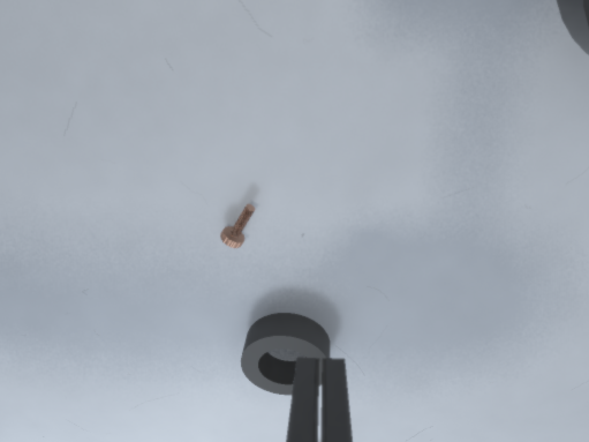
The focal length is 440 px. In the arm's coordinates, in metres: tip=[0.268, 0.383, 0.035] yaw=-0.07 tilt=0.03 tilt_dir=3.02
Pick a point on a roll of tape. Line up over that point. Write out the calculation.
Roll of tape: pixel (281, 336)
Spot straight below the gripper: (330, 209)
Error right in the picture: about -0.024 m
Error up in the picture: about -0.070 m
Picture right, in the arm's axes = (cos(yaw), sin(yaw)) = (cos(-0.07), sin(-0.07)) = (0.998, -0.070)
Picture up, in the arm's axes = (-sin(yaw), cos(yaw)) = (0.070, 0.998)
Move = error right * picture right + error up * picture up = -0.024 * (0.998, -0.070) + (-0.070) * (0.070, 0.998) = (-0.029, -0.068) m
New position = tip + move = (0.268, 0.383) + (-0.029, -0.068) = (0.239, 0.315) m
Length of the move = sqrt((-0.029)^2 + (-0.068)^2) = 0.074 m
Already lined up (within 0.02 m)? 0.074 >= 0.02, so no
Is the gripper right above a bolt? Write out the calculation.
Bolt: pixel (236, 230)
Spot straight below the gripper: (330, 209)
Error right in the picture: about -0.046 m
Error up in the picture: about -0.008 m
Picture right, in the arm's axes = (cos(yaw), sin(yaw)) = (cos(-0.07), sin(-0.07)) = (0.998, -0.070)
Picture up, in the arm's axes = (-sin(yaw), cos(yaw)) = (0.070, 0.998)
Move = error right * picture right + error up * picture up = -0.046 * (0.998, -0.070) + (-0.008) * (0.070, 0.998) = (-0.046, -0.005) m
New position = tip + move = (0.268, 0.383) + (-0.046, -0.005) = (0.222, 0.378) m
Length of the move = sqrt((-0.046)^2 + (-0.005)^2) = 0.046 m
Lined up (within 0.02 m)? 0.046 >= 0.02, so no
